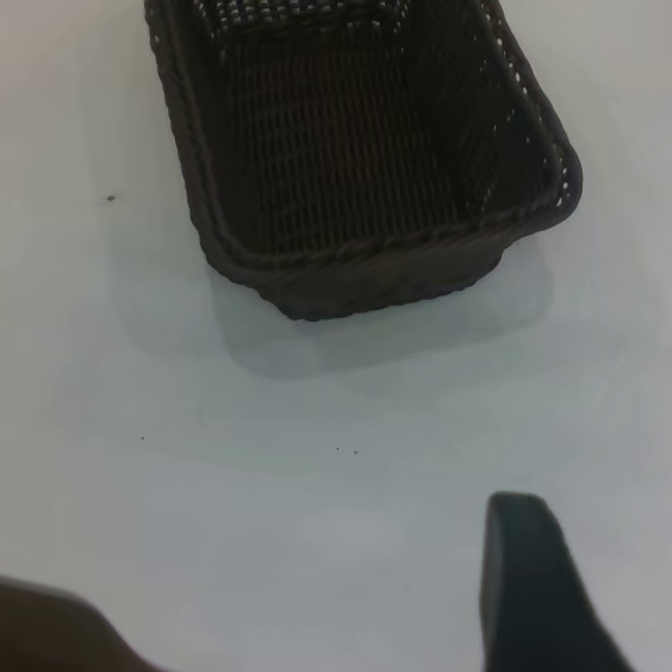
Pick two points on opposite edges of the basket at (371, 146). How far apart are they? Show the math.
True size ≈ 18.7 cm
Opposite edges: (183, 171), (541, 95)
Size in pixels = √((541 − 183)² + (171 − 95)²) = 366 px
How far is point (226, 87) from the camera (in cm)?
57.3
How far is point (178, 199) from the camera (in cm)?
54.4
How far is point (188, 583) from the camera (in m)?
0.423
